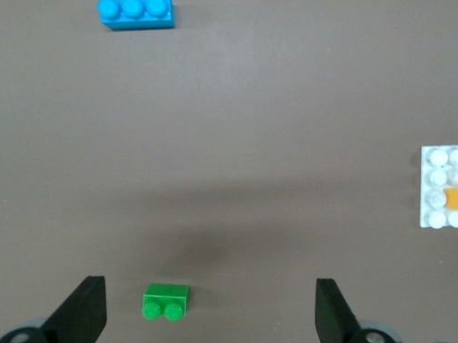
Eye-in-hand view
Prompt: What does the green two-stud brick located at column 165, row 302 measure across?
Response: It measures about 6.5 cm.

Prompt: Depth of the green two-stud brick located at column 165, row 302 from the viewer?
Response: Somewhere near 51.6 cm.

